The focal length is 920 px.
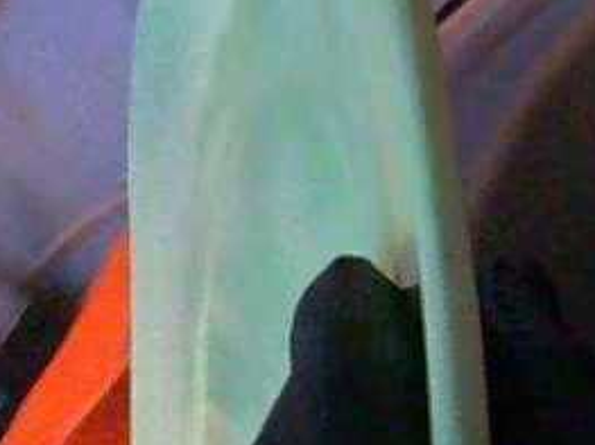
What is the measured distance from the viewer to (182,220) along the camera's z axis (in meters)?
0.21

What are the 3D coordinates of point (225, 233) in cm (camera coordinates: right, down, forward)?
(-1.4, 0.2, 18.4)

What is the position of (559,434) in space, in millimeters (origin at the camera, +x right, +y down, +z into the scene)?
(18, 15, 62)

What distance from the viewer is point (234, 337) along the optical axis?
177mm

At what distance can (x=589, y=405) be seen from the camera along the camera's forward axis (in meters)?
0.07

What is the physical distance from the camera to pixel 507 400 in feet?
0.22

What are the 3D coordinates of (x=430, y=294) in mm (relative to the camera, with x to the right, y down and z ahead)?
(10, 6, 70)

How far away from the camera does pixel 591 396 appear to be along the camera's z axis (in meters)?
0.07

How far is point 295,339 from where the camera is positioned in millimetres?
76

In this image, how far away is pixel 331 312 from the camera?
7.5 centimetres

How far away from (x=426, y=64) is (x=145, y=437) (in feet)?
0.53

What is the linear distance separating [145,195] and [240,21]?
0.221 feet

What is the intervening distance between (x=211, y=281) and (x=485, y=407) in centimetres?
12.8

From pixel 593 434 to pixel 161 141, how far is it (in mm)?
170

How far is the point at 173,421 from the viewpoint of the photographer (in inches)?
8.03

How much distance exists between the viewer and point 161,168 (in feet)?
0.72

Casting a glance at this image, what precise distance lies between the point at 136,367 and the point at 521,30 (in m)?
0.21
